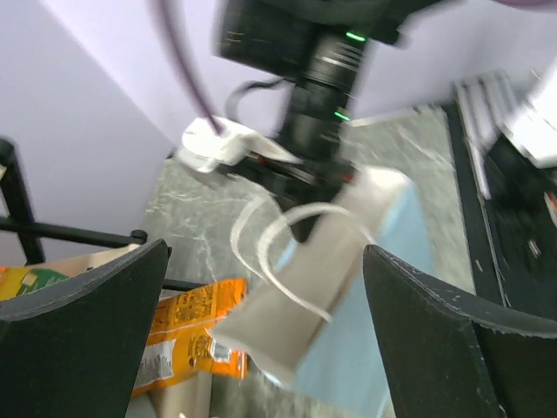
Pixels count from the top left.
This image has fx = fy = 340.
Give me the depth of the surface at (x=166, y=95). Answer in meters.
Approx. 0.803 meters.

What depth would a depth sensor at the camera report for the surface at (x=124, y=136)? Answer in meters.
Approx. 0.808 meters.

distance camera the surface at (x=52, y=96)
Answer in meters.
Approx. 0.647 meters.

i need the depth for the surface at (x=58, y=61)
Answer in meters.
Approx. 0.660 meters.

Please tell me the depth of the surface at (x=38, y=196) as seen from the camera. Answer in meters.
Approx. 0.620 meters.

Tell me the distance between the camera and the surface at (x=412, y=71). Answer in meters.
Approx. 0.684 meters.

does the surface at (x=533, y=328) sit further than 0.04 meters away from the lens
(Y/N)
Y.

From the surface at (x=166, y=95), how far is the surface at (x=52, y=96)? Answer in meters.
Approx. 0.236 meters.

